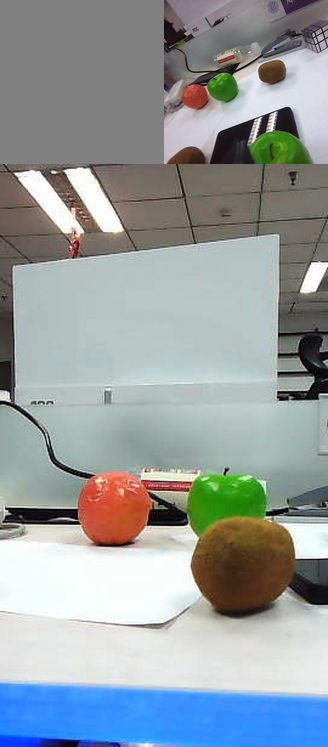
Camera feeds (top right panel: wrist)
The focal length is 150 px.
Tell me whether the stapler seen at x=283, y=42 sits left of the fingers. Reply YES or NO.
NO
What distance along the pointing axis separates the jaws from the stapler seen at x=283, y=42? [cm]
~42.6 cm
